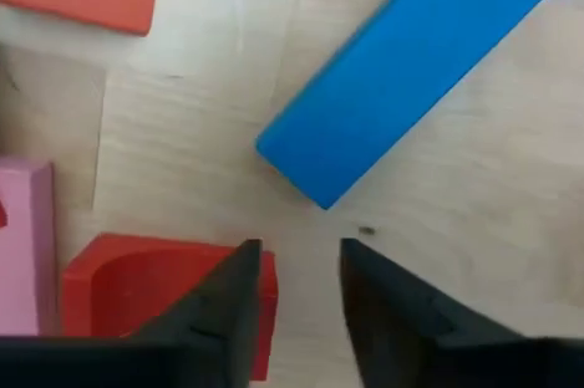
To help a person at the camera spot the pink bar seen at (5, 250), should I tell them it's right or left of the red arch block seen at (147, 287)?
Left.
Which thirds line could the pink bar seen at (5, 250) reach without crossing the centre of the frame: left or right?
Left.
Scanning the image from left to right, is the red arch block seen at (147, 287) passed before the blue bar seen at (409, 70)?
Yes.
